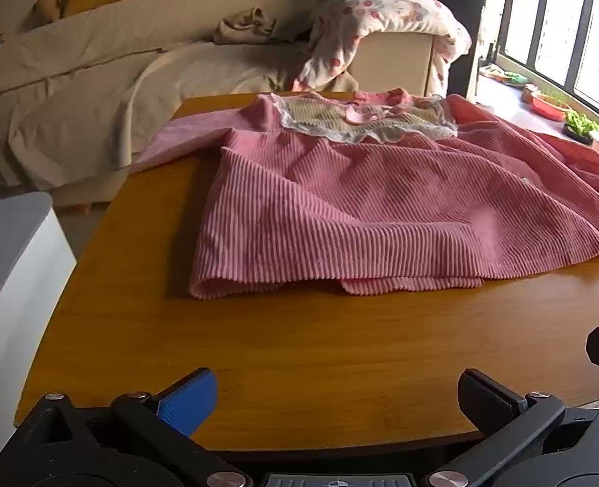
Operator: How far away does point (219, 425) sit from the point where this was shot (inches)? Digits only.
Robot: 6.7
Operator: In this picture, how far from the camera is point (461, 197) (inches)? Digits only.
Robot: 12.1
Operator: distance camera point (485, 415)
Give it in inches. Digits only.
Robot: 4.1
Operator: Distance of point (418, 84) from the lens (inches)? Digits only.
Robot: 37.9
Operator: I'm trying to figure out if point (534, 90) or point (78, 215) is closer to the camera. Which?
Robot: point (78, 215)
Operator: Can you tell how far point (559, 360) is from the camera (inches)? Digits only.
Robot: 7.5
Operator: Distance of point (219, 425) relative to point (418, 84) (inches)? Digits only.
Robot: 40.5
